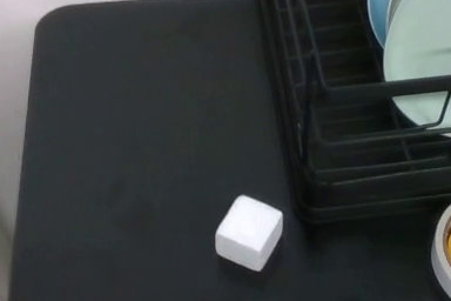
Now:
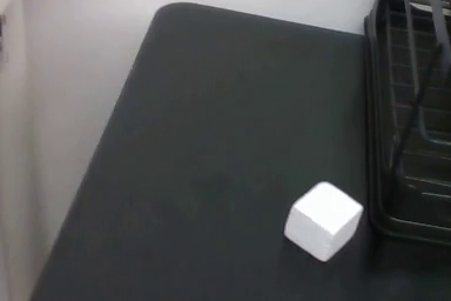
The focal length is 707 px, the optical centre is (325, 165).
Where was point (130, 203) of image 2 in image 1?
[65, 264]
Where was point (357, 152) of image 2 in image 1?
[270, 138]
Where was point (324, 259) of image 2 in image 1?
[258, 269]
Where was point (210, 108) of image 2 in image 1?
[118, 130]
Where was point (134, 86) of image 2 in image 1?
[36, 126]
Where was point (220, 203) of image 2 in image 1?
[150, 238]
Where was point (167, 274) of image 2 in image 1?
out of view
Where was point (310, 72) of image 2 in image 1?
[208, 55]
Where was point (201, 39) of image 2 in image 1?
[90, 47]
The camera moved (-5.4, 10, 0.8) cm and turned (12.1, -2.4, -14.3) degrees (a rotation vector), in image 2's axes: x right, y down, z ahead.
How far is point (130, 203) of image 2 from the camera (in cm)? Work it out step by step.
Match in image 1: (65, 264)
Lens distortion: small
With the camera's turn undone = (65, 264) rotated by (-12.1, 2.4, 14.3) degrees = (52, 351)
Parallax in y = 351 - 203 = 148 px
Pixels from centre = 351 - 165 = 186 px
Depth = (focal length × move down - pixels from centre × move ahead) / parallax = (707 × 10 - 186 × 0.8) / 148 = (7070 - 148.8) / 148 = 6921.2 / 148 = 46.8 cm
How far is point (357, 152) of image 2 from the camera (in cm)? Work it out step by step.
Match in image 1: (270, 138)
Lens distortion: small
With the camera's turn undone = (270, 138) rotated by (-12.1, 2.4, 14.3) degrees = (289, 278)
Parallax in y = 278 - 152 = 126 px
Pixels from centre = 278 - 165 = 113 px
Depth = (focal length × move down - pixels from centre × move ahead) / parallax = (707 × 10 - 113 × 0.8) / 126 = (7070 - 90.4) / 126 = 6979.6 / 126 = 55.4 cm
